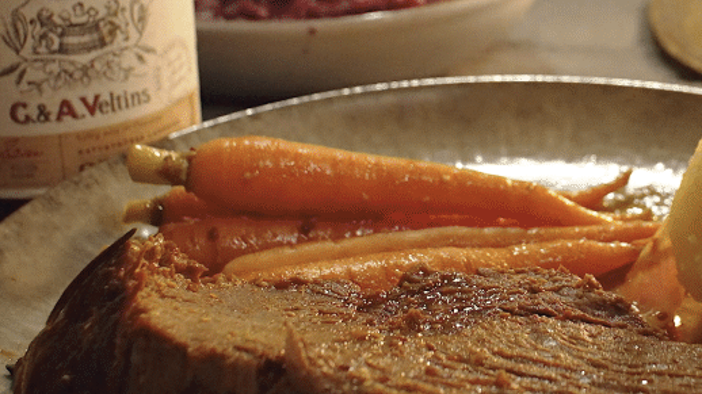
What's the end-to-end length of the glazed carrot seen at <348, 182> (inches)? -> 4.9 in
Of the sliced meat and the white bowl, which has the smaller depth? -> The sliced meat
